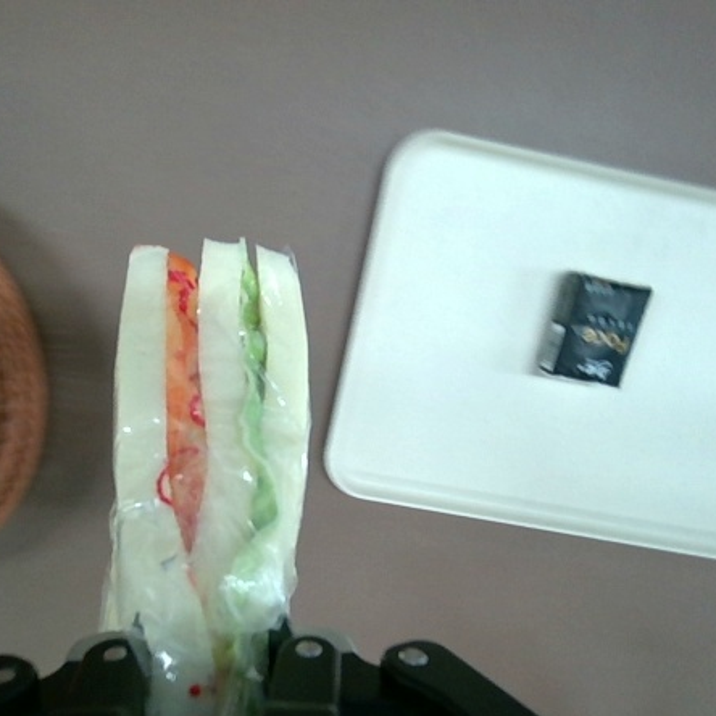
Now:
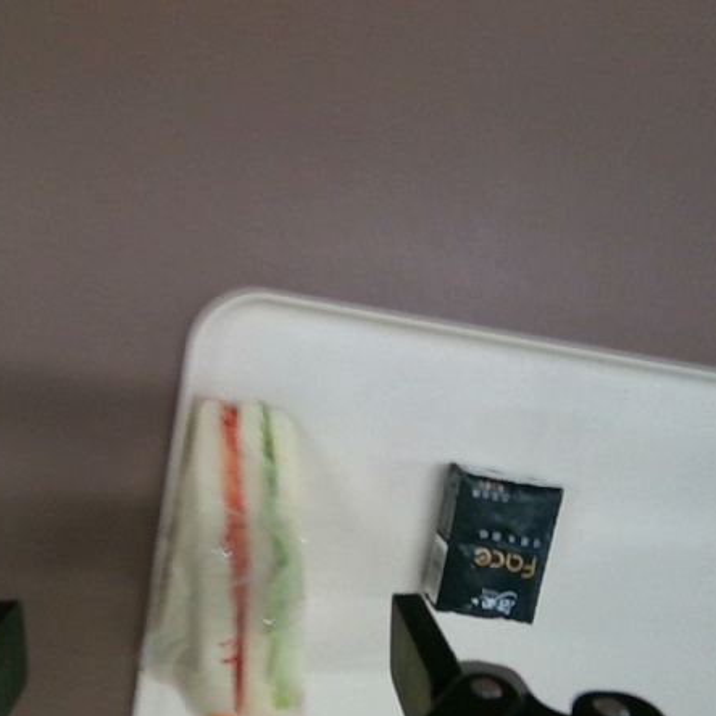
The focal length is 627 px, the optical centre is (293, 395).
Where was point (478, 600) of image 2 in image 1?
[583, 367]
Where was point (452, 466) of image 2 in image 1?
[571, 273]
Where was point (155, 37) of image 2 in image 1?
out of view
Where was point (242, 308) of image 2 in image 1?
[425, 146]
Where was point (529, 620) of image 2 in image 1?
[618, 384]
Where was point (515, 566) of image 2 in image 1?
[612, 343]
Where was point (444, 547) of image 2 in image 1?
[560, 330]
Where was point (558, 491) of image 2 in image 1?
[649, 290]
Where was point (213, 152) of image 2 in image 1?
[412, 20]
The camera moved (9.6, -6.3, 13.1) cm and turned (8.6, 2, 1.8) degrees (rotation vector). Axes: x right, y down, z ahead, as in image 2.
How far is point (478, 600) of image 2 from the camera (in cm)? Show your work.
In image 1: (583, 367)
Lens distortion: small
With the camera's turn undone = (583, 367) rotated by (-8.6, -2, -1.8) degrees = (558, 452)
Disparity in y = 452 − 600 = -148 px
Pixels from centre = 452 − 395 = 57 px
Depth = (focal length × move down − pixels from centre × move ahead) ÷ disparity = (627 × (-6.3) − 57 × 13.1) ÷ (-148) = (-3950.1 − 746.7) ÷ (-148) = -4696.8 ÷ (-148) = 31.7 cm
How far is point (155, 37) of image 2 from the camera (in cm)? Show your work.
In image 1: out of view, so can't triangulate
Estimated depth ≈ 30.3 cm
